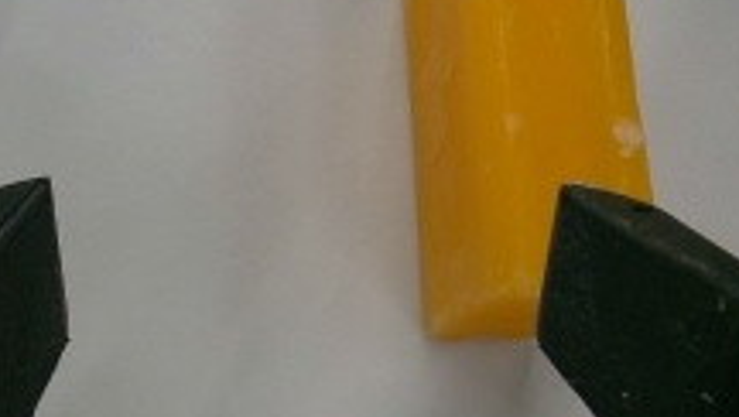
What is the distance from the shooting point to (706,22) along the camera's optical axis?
0.765 ft

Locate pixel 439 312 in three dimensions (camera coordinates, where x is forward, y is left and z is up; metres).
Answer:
(0.177, -0.016, -0.025)

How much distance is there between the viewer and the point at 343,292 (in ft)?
0.639

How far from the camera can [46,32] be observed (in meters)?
0.203

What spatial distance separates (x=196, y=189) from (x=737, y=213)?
0.146 meters

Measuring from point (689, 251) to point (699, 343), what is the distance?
11 millimetres

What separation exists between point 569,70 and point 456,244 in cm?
4.0

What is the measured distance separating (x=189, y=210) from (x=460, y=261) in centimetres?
7.8

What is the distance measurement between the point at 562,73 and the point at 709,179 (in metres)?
0.094

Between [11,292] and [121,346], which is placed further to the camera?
[121,346]

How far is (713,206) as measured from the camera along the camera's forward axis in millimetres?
216

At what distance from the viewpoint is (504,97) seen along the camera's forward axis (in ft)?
0.470

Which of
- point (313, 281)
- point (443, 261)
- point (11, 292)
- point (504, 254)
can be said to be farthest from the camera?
point (313, 281)

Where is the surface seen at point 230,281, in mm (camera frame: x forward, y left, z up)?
(191, 36, -19)

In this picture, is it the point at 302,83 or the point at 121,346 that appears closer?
the point at 121,346

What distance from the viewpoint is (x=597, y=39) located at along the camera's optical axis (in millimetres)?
149

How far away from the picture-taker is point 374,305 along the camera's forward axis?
0.639 feet

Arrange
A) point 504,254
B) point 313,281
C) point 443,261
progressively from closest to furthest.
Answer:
point 504,254 → point 443,261 → point 313,281

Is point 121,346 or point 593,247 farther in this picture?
point 121,346

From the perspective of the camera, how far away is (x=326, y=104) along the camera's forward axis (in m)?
0.209

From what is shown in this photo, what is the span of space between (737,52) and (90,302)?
0.194 m

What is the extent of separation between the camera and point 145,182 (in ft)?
0.640

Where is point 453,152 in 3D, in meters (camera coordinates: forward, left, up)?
(0.162, -0.017, 0.012)
